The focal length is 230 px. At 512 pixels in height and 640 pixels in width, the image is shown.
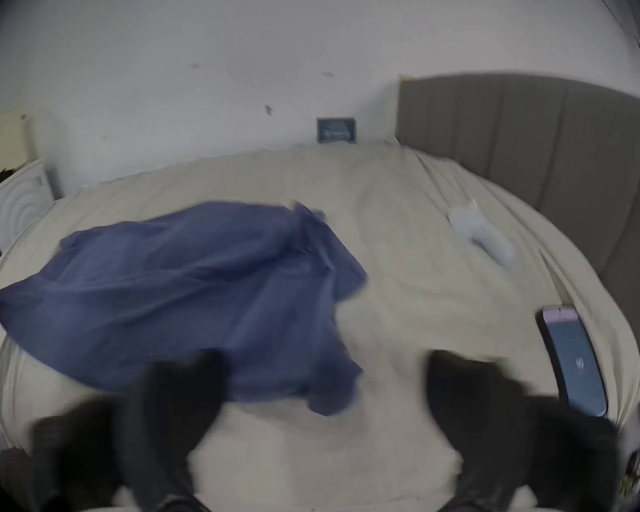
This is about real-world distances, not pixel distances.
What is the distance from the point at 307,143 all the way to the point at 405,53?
2.203 feet

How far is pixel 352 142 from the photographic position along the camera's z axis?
3.321 feet

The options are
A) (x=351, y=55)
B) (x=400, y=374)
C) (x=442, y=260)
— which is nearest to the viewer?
(x=400, y=374)

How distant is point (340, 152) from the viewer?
734mm

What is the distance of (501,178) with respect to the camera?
35.5 cm

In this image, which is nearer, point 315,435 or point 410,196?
point 315,435

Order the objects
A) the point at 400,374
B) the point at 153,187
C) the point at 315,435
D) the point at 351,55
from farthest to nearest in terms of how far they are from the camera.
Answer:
1. the point at 351,55
2. the point at 153,187
3. the point at 400,374
4. the point at 315,435

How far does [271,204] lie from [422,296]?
30.0 cm

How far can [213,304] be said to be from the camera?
0.228 metres

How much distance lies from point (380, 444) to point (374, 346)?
8.4 cm

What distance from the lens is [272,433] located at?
13.4 cm

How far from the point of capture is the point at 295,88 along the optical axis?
33.19 inches

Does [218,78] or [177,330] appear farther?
[218,78]

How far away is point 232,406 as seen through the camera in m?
0.149

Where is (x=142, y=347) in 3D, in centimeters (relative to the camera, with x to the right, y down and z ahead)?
(-18.9, 9.9, 18.5)

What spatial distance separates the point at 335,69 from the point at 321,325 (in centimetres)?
108.0

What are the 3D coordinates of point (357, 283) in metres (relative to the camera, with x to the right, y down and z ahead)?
(0.041, 0.030, 0.243)

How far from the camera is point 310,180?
485 mm

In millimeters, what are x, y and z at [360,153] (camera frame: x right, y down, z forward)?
(134, -341, 706)

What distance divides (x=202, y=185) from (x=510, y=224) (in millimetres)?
687

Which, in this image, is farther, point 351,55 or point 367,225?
point 351,55

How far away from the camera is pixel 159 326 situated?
0.672 feet

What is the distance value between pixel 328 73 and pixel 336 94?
4.27 inches
